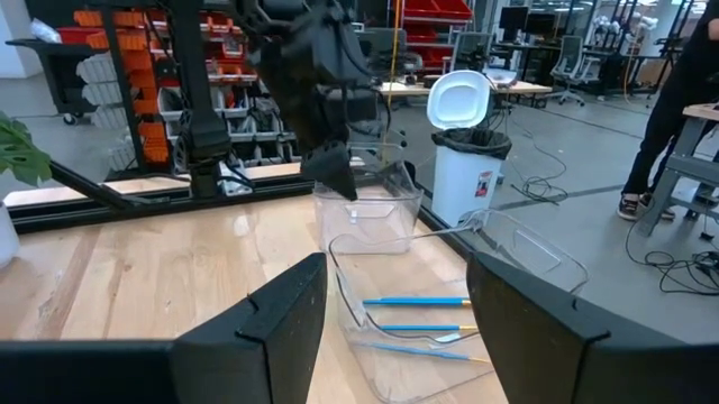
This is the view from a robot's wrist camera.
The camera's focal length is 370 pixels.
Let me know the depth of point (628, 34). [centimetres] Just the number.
528.4
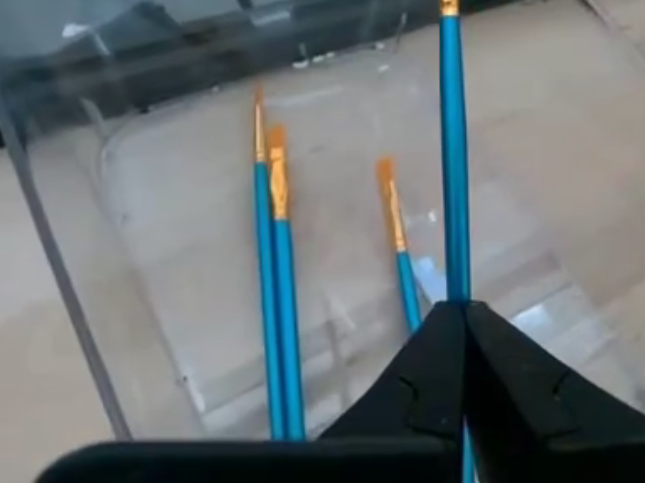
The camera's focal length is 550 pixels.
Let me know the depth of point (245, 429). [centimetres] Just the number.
17.9
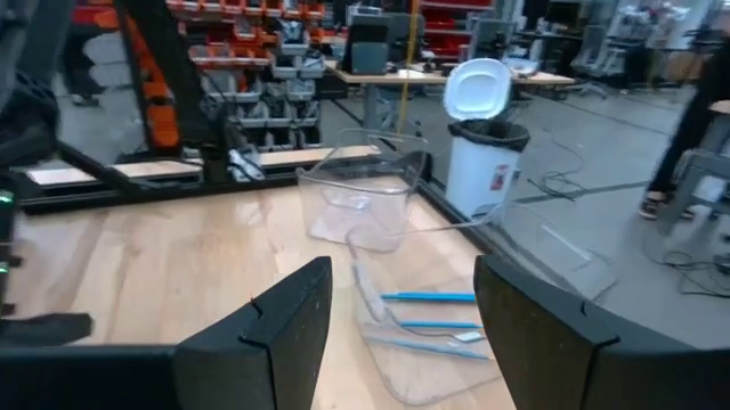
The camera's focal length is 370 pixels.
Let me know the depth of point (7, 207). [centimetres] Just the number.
30.9
